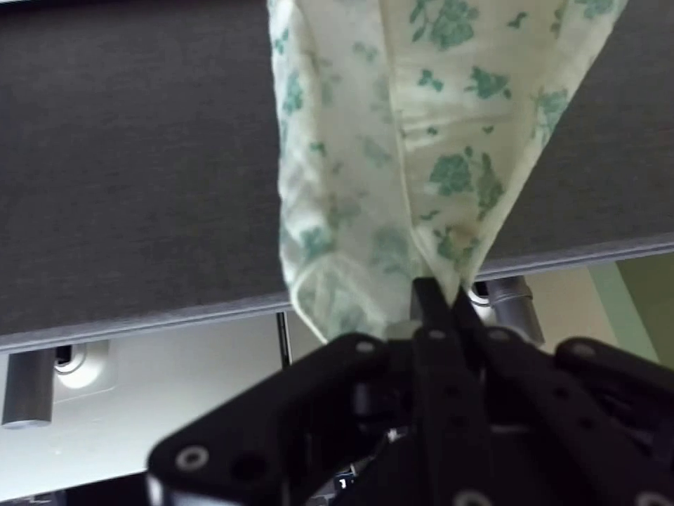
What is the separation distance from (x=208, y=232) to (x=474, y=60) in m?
0.383

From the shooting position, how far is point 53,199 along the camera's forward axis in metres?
0.534

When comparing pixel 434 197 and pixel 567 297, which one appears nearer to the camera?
pixel 434 197

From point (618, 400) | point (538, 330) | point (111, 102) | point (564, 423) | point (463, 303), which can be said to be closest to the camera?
point (564, 423)

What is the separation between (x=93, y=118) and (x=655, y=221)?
1.958 feet

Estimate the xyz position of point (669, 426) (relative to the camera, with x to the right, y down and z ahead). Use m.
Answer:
(0.067, 0.035, 0.102)

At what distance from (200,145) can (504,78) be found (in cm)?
44.2

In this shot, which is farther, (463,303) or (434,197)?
(434,197)

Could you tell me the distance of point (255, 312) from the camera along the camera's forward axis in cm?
48.3

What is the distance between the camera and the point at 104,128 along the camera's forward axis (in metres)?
0.574

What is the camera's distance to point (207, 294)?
482 millimetres

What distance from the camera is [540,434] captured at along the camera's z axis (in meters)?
0.091

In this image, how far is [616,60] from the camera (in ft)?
1.886

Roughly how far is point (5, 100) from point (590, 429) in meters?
0.693

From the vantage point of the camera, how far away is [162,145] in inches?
22.03

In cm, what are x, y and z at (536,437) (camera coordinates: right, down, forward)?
(3.6, 3.4, 9.3)

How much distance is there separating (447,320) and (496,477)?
0.065 m

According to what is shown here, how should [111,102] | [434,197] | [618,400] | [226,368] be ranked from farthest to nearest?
[226,368] > [111,102] > [434,197] > [618,400]

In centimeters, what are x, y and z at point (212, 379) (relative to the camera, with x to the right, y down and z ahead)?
(-18.2, 18.6, 75.6)

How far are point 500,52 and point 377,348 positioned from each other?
0.358 feet

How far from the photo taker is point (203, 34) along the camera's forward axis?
63.1 cm

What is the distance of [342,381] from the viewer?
0.356ft

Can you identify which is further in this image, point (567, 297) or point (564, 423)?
point (567, 297)
